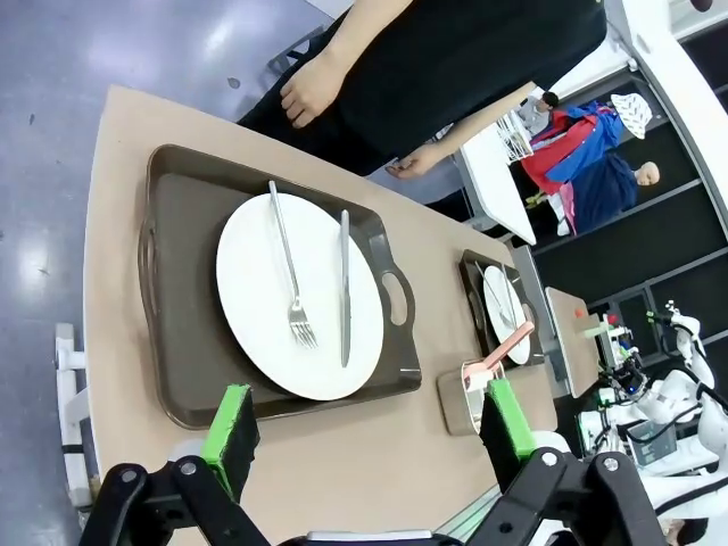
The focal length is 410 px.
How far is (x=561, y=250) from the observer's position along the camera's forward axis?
4455 millimetres

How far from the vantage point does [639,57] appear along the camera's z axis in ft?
11.750

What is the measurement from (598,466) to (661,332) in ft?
15.647

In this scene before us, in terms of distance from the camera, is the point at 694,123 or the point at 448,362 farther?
the point at 694,123

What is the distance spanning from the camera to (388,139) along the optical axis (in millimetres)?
780

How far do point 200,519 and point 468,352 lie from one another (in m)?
0.756

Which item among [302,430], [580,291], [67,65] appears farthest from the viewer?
[580,291]

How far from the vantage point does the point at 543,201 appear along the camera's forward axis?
2.838m

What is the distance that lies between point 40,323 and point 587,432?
2.306 metres

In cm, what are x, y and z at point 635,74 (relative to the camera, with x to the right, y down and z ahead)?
(327.3, -246.5, 376.2)

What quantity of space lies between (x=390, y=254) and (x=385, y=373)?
0.195m

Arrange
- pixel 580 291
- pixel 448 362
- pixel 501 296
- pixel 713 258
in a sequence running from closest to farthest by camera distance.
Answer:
pixel 448 362 → pixel 501 296 → pixel 713 258 → pixel 580 291

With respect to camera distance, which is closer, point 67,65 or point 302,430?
point 302,430

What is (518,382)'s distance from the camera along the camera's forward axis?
0.940 meters

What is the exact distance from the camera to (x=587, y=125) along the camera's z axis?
6.138 ft

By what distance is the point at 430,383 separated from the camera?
2.120 feet

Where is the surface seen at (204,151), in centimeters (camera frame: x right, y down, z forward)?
(-17.4, -14.0, 41.7)

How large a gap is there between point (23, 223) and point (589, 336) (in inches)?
114.48

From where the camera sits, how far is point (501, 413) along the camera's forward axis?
4.63 inches

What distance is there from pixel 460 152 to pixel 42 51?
5.481ft

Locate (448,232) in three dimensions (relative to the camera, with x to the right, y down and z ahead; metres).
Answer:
(0.194, -0.106, 0.917)

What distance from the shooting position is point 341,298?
0.537m

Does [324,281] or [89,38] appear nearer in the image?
[324,281]
